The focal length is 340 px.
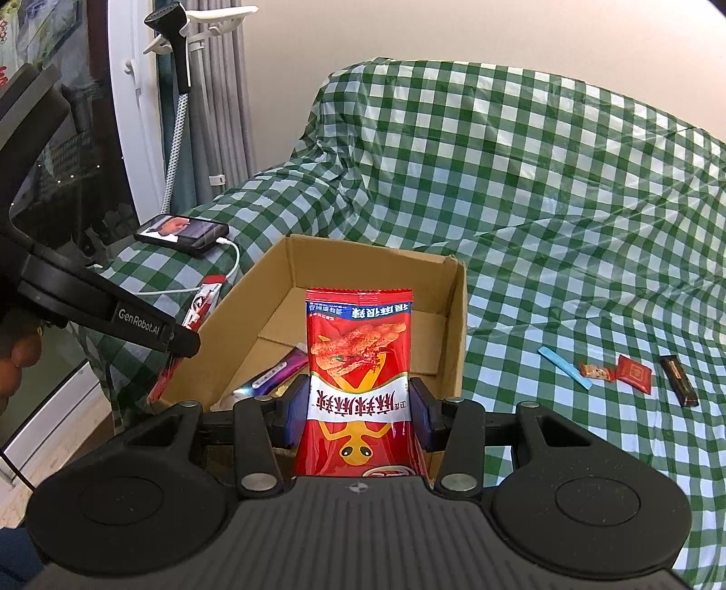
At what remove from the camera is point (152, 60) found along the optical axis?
2.284 feet

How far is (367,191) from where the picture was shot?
740 millimetres

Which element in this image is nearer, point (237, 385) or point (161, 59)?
point (237, 385)

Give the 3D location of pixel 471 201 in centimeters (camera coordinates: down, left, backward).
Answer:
(-21.5, -23.4, -67.0)

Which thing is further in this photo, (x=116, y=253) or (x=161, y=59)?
(x=116, y=253)

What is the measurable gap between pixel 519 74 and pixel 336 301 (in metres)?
0.699

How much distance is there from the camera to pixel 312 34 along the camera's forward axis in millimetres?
756

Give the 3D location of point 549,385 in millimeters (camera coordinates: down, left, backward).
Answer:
(121, -278, -435)

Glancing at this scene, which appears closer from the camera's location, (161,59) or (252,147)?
(161,59)

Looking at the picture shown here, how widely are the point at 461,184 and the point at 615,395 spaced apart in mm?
509

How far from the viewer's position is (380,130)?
0.691m

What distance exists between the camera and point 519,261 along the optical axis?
609mm

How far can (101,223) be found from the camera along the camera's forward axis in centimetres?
107.6

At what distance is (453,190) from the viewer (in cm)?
68.0

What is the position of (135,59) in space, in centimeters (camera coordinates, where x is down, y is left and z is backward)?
(-77.7, 71.6, -68.6)

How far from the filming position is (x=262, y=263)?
18.20 inches

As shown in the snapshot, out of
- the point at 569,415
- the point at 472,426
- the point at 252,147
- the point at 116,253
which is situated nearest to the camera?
the point at 472,426

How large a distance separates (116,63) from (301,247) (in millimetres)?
973

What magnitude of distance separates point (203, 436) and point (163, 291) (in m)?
0.345

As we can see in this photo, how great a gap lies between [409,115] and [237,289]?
53.3cm

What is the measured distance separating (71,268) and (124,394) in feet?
1.024

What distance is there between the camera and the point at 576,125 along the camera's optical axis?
52.4 cm

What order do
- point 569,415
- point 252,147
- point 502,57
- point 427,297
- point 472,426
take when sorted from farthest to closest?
point 252,147
point 502,57
point 427,297
point 569,415
point 472,426
